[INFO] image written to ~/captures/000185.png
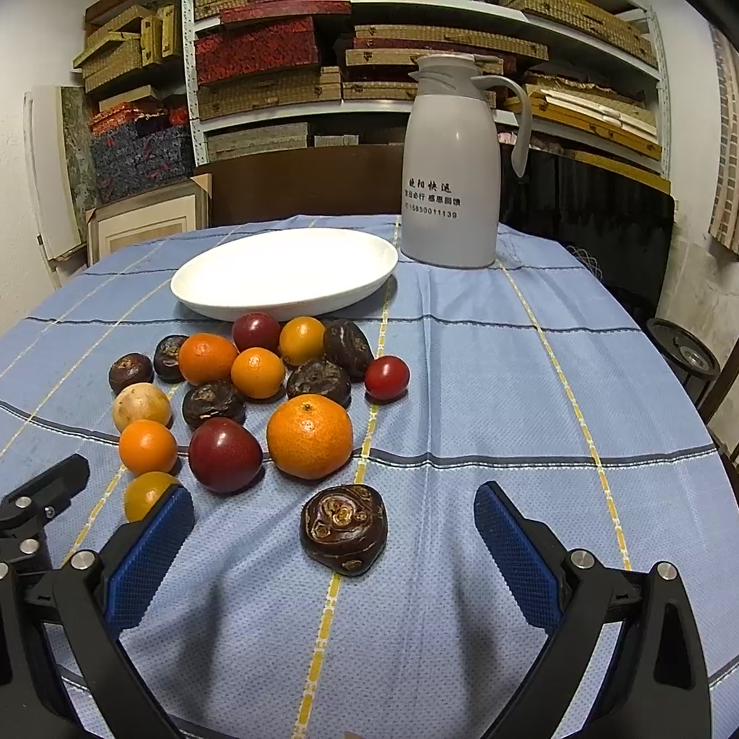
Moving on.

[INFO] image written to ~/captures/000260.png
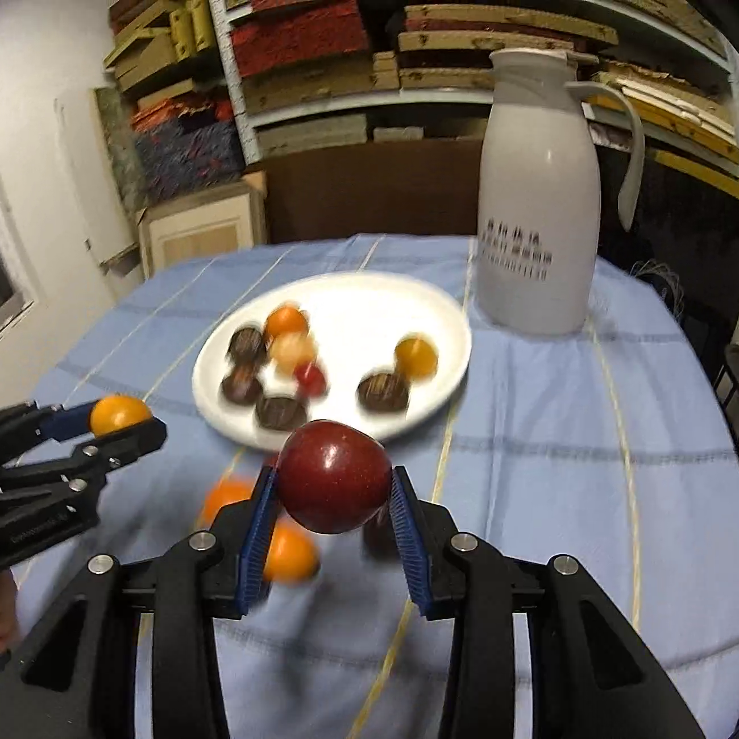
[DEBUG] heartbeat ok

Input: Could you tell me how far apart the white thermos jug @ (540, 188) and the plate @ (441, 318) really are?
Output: 165 millimeters
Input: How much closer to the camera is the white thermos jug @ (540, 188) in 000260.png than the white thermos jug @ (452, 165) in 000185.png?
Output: 110 millimeters
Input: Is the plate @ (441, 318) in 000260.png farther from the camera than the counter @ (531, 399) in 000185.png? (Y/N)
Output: Y
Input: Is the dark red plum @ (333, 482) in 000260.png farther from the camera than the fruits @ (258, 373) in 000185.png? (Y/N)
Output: N
